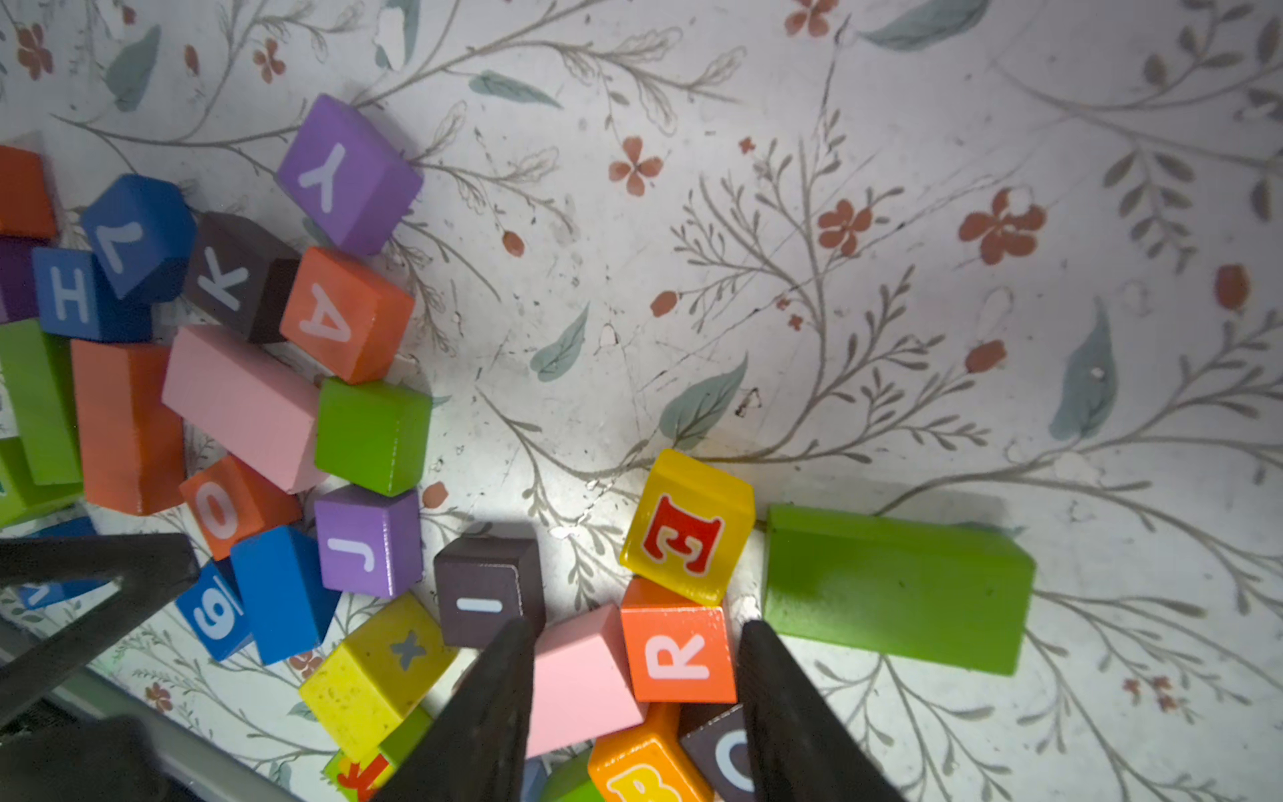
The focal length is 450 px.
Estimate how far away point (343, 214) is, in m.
0.133
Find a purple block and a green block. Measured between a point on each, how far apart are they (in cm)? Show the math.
Purple block: pixel (345, 174), depth ≈ 13.1 cm
Green block: pixel (889, 586), depth ≈ 11.2 cm
Difference across the image ≈ 18.1 cm
Depth difference = 13.1 - 11.2 = 1.9 cm
Total distance = √(difference across the image² + depth difference²) = √(18.1² + 1.9²) = 18.2 cm
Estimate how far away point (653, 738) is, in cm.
13.0
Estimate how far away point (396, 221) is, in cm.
14.5
